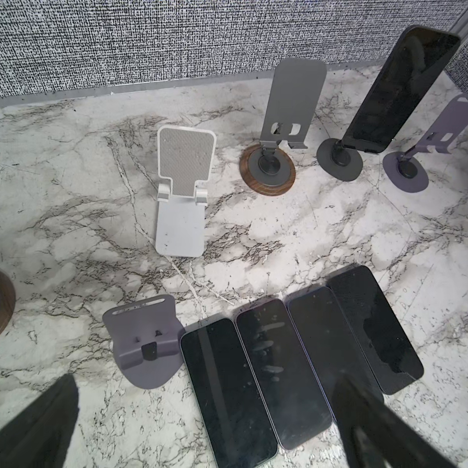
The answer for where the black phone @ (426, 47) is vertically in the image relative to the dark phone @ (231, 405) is up.
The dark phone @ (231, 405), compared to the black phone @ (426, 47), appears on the left side in the image.
